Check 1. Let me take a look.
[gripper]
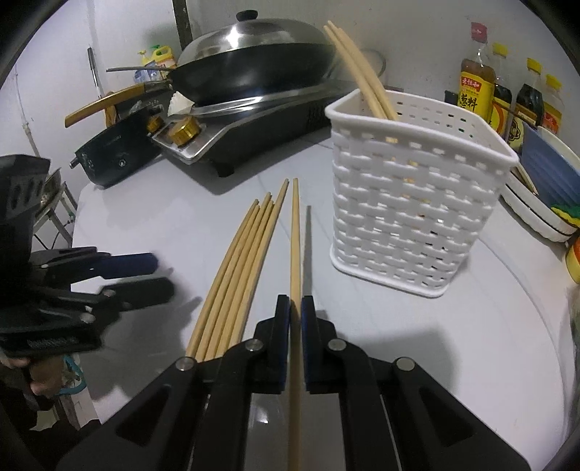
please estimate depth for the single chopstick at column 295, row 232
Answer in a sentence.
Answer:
The distance from the camera to the single chopstick at column 295, row 232 is 16.5 centimeters.
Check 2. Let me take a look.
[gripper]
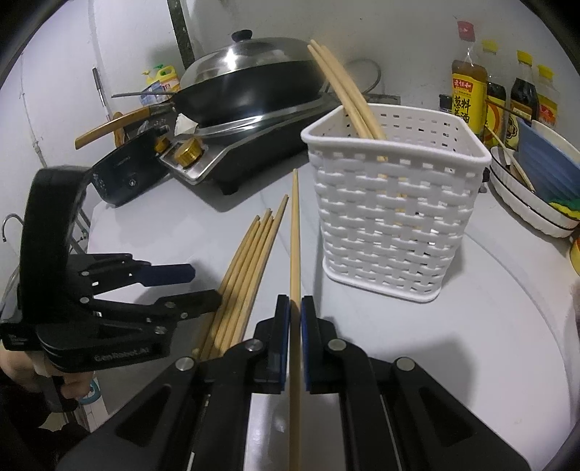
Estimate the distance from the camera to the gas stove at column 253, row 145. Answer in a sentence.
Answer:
The gas stove at column 253, row 145 lies at roughly 26.8 centimeters from the camera.
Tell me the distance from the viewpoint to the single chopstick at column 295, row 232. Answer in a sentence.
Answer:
The single chopstick at column 295, row 232 lies at roughly 17.0 centimeters from the camera.
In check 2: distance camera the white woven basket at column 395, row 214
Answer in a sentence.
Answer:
From the lens, the white woven basket at column 395, row 214 is about 10.8 centimeters away.
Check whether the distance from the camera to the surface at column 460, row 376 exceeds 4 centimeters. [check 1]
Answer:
yes
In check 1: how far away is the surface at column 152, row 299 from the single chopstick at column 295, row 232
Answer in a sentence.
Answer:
Taking depth into account, the single chopstick at column 295, row 232 and the surface at column 152, row 299 are 11.3 centimeters apart.
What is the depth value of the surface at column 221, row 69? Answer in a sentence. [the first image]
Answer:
The surface at column 221, row 69 has a depth from the camera of 22.4 centimeters.
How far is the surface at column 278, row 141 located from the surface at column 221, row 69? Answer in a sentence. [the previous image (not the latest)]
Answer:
The surface at column 278, row 141 and the surface at column 221, row 69 sit about 14.5 centimeters from each other.
